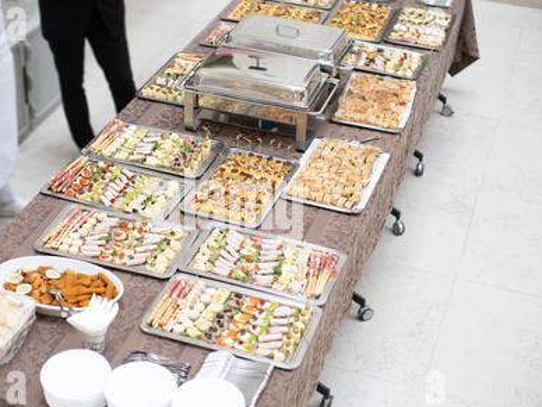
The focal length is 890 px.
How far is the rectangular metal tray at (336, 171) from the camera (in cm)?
284.6
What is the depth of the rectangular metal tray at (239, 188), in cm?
271.5
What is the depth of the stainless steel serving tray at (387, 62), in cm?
352.9
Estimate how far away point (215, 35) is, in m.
3.689
